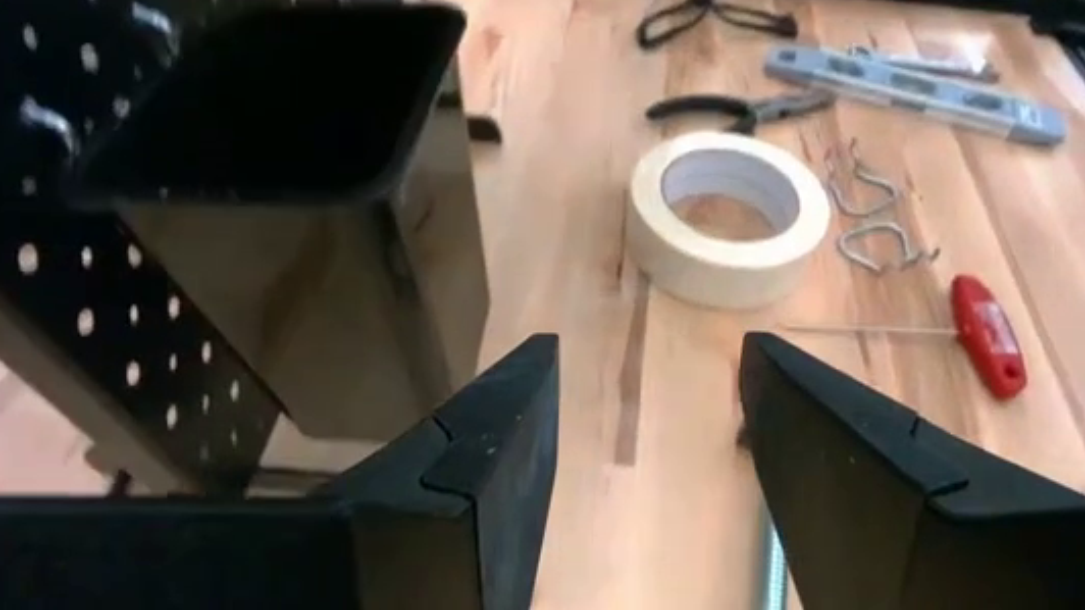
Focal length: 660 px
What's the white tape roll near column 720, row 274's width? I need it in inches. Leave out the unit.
4.1

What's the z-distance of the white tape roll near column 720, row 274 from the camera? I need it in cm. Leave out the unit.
34.8

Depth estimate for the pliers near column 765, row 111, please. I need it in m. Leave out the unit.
0.500

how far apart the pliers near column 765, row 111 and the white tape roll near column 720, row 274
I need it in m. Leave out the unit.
0.203

